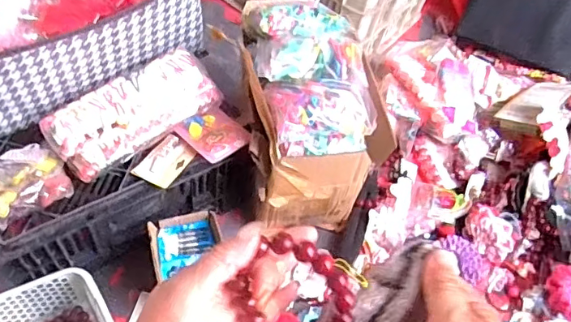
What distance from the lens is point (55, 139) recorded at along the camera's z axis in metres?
0.649

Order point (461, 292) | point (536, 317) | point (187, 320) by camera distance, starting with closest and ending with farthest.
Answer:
point (187, 320), point (461, 292), point (536, 317)

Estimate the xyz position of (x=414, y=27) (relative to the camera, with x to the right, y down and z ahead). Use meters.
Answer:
(0.322, -0.331, 1.256)

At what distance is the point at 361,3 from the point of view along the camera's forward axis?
0.965 meters

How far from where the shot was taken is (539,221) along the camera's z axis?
0.905 m

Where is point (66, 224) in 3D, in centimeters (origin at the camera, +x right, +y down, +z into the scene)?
(-28.9, 8.4, 67.1)

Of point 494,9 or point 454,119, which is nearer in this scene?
point 454,119

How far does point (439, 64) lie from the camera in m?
1.029

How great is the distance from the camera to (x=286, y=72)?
68.3cm

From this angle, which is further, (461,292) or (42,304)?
(42,304)

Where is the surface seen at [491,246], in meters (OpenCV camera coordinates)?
(0.358, 0.150, 0.883)

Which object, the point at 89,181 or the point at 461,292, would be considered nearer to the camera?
the point at 461,292

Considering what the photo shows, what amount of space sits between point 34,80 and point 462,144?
2.507ft

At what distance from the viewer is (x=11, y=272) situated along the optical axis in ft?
2.243

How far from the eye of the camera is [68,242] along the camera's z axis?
72.0cm

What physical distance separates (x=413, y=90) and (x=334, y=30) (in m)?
0.315

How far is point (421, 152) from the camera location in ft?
3.397

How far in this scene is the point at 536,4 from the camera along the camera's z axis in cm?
111.5

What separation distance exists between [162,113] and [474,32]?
792 mm

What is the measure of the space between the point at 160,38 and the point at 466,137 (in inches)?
24.32

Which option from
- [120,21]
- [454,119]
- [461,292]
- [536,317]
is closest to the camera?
[461,292]

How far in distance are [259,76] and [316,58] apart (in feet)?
0.267

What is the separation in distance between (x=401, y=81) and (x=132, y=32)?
546 millimetres
